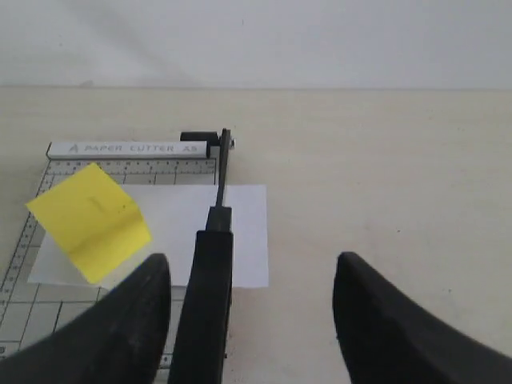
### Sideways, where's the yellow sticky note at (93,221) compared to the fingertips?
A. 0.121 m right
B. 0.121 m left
B. 0.121 m left

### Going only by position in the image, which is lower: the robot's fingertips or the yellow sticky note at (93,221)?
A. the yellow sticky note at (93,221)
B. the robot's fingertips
B. the robot's fingertips

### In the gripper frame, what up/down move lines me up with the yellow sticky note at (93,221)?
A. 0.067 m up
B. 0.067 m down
B. 0.067 m down

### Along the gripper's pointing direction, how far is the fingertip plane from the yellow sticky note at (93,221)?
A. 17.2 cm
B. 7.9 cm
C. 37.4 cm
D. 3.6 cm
A. 17.2 cm

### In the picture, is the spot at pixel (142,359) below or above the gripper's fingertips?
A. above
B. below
B. below

